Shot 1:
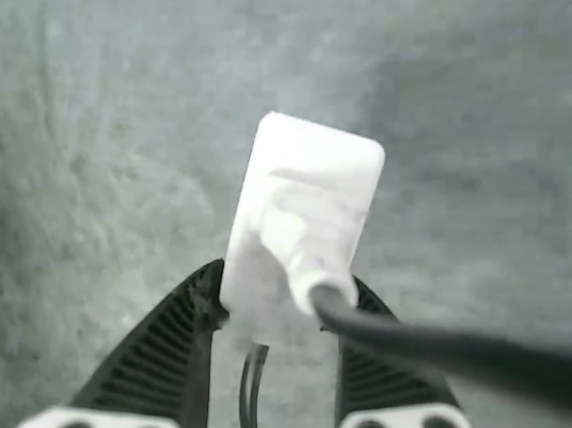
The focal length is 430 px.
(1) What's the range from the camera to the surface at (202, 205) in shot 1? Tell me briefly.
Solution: Somewhere near 19.8 centimeters.
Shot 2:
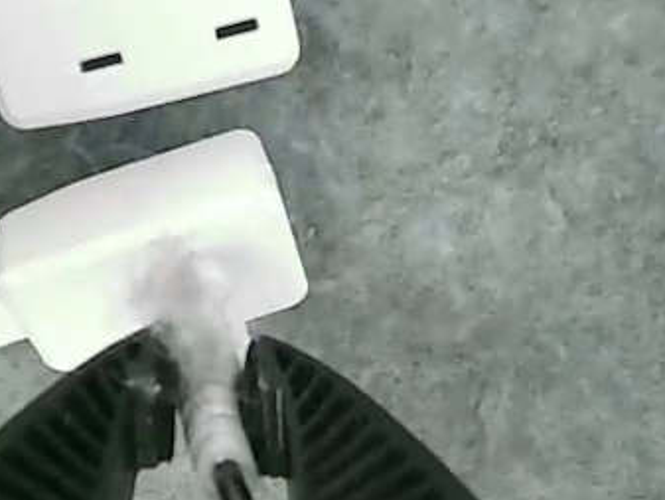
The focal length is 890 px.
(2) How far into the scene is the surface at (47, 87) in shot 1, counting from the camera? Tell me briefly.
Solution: Roughly 19.3 centimeters.
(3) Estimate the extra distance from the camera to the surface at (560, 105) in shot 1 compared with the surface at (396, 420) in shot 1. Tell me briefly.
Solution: Something like 9.3 centimeters.
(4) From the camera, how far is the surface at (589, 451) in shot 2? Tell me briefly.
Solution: Roughly 18.3 centimeters.
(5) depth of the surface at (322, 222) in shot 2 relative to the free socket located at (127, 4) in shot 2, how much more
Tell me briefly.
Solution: Roughly 3.6 centimeters.
